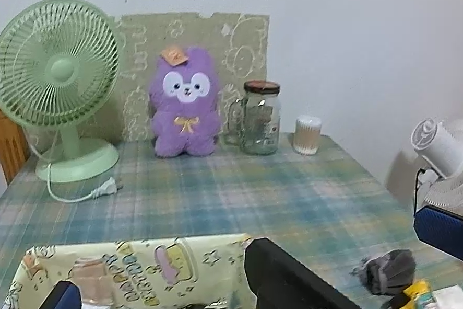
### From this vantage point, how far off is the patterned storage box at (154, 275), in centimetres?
about 27.4 centimetres

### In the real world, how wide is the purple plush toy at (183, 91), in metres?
about 0.129 metres

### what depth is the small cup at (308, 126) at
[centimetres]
about 61.5 centimetres

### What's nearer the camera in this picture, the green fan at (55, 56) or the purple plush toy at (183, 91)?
the green fan

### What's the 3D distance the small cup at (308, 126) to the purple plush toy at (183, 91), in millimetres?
about 262 millimetres

